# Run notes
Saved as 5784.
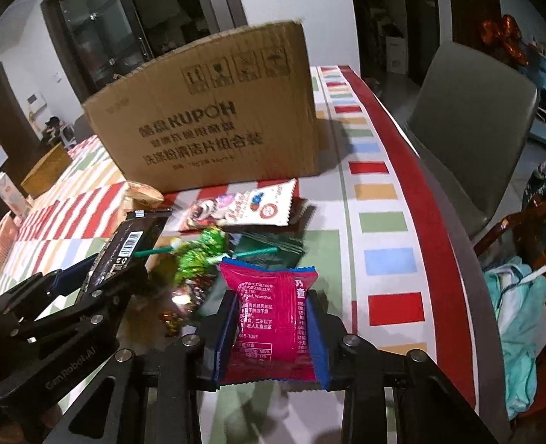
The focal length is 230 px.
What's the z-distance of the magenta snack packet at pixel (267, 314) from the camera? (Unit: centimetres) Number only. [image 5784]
10

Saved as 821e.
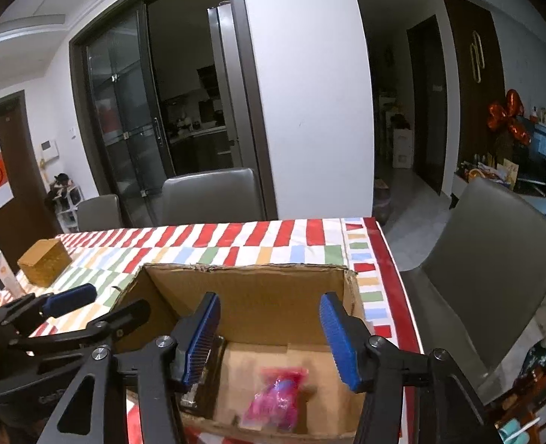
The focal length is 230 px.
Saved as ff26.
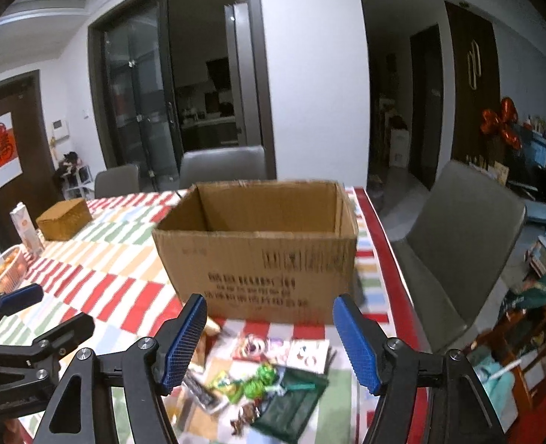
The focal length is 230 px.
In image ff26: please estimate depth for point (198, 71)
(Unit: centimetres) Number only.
302

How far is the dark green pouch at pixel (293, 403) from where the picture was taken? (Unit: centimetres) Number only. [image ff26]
19

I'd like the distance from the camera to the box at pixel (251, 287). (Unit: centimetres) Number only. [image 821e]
23

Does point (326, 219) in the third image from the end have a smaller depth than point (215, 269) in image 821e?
Yes

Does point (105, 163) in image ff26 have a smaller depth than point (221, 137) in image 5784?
No

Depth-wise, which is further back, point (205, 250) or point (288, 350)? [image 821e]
point (205, 250)

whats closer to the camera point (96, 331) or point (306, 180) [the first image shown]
point (96, 331)

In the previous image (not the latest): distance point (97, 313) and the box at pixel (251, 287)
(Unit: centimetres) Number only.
40

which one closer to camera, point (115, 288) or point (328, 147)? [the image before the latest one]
point (115, 288)

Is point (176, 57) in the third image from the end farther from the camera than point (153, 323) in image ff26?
No

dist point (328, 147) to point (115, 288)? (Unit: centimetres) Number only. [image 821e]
116

